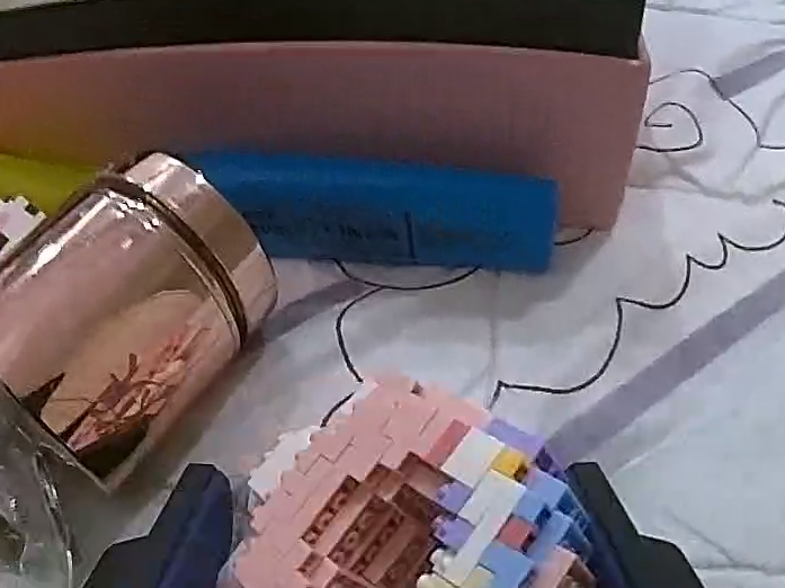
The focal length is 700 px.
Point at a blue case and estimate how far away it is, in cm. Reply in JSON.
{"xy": [390, 221], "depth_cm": 14.5}
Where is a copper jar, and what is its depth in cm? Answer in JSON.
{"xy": [119, 322], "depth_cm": 11.0}
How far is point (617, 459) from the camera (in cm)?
12.2
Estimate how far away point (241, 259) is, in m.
0.124
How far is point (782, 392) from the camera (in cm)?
12.6
